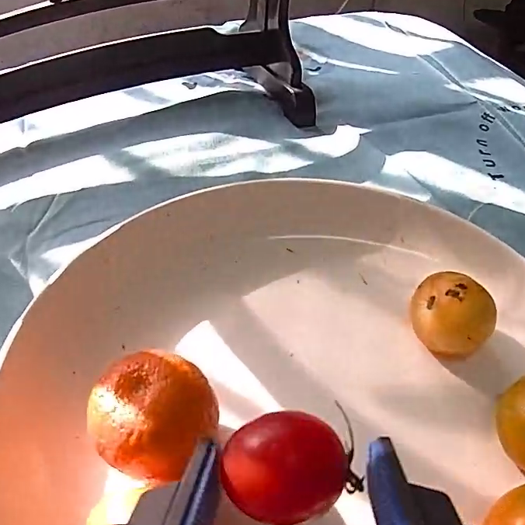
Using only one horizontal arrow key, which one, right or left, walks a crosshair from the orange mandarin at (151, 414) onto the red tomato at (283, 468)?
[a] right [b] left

a

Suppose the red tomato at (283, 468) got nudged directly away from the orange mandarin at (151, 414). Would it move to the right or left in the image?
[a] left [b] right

b

